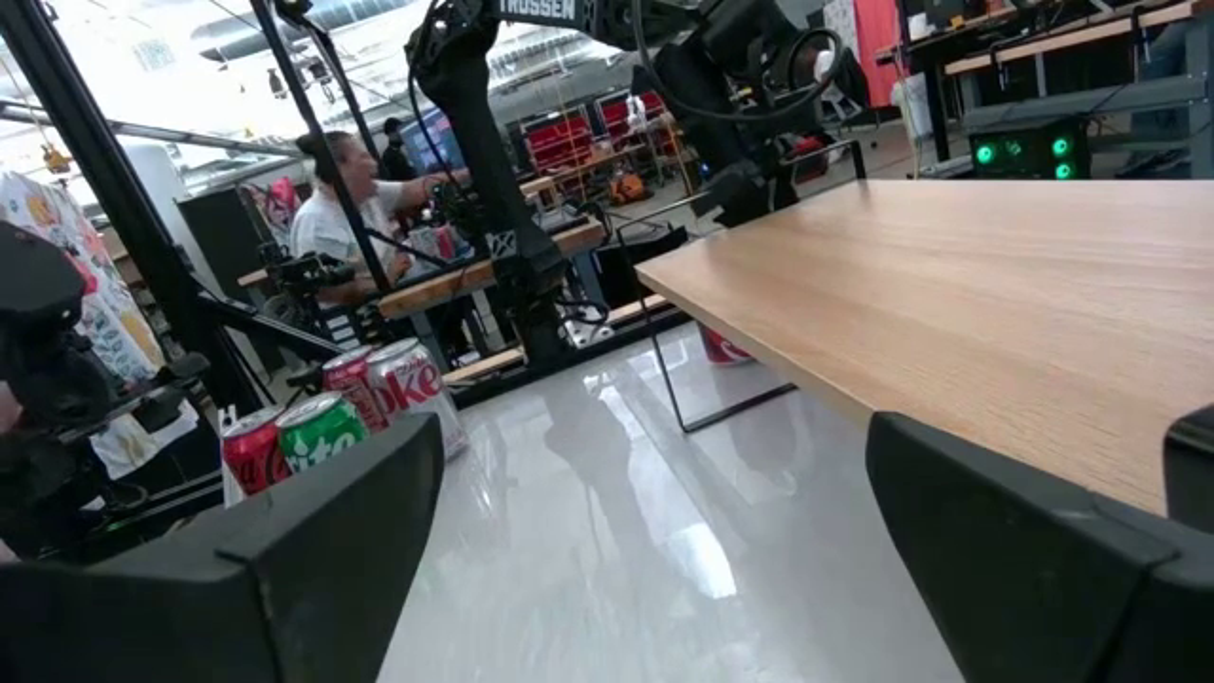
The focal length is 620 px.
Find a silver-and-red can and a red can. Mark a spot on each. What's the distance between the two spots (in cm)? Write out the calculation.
Silver-and-red can: at (403, 372), depth ≈ 60.0 cm
Red can: at (255, 458), depth ≈ 51.5 cm
Difference across the image ≈ 11.9 cm
Depth difference = 60.0 - 51.5 = 8.5 cm
Distance = sqrt(difference across the image^2 + depth difference^2) = sqrt(11.9^2 + 8.5^2) = 14.6 cm
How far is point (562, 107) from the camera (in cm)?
434.4
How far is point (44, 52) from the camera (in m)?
0.614
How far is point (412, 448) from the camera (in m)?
0.092
